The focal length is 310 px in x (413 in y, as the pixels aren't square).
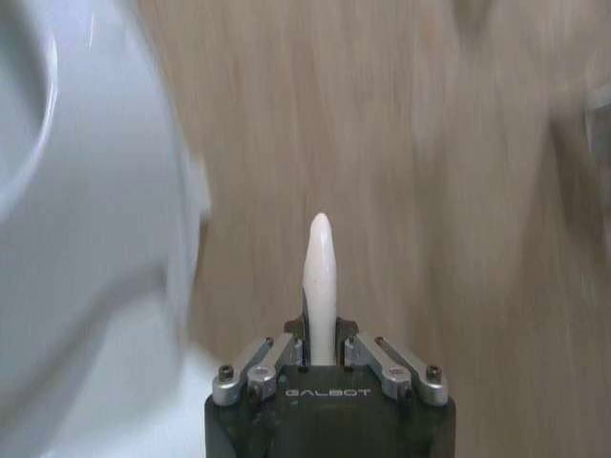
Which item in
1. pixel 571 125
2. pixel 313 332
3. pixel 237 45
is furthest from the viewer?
pixel 237 45

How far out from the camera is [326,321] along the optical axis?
0.581ft

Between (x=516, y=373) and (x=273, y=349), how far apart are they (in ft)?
1.338

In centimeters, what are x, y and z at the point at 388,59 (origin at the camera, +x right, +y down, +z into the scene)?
(11.7, -18.4, 42.7)

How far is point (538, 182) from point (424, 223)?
142 millimetres

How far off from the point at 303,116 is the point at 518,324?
0.375 meters

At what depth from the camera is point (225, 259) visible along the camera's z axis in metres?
0.545

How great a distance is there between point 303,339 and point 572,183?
0.393 m

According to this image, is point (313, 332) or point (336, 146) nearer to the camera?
point (313, 332)

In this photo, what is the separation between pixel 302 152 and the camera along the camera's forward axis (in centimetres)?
48.2

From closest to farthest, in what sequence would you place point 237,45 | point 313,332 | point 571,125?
point 313,332 < point 571,125 < point 237,45

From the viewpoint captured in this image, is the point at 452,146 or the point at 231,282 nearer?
the point at 452,146

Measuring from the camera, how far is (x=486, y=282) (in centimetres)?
40.8

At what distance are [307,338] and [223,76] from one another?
444 millimetres

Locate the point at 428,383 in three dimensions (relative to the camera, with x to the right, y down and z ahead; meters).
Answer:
(0.048, 0.044, 0.119)

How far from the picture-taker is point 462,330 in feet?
1.390

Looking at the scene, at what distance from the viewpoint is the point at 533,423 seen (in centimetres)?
40.4

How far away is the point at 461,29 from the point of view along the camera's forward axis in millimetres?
392

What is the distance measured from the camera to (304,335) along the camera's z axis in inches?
6.85

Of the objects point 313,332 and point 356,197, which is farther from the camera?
point 356,197

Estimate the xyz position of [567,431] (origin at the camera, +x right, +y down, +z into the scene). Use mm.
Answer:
(343, 193, 392)

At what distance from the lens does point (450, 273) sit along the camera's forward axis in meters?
0.423

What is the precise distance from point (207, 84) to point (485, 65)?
1.403 ft
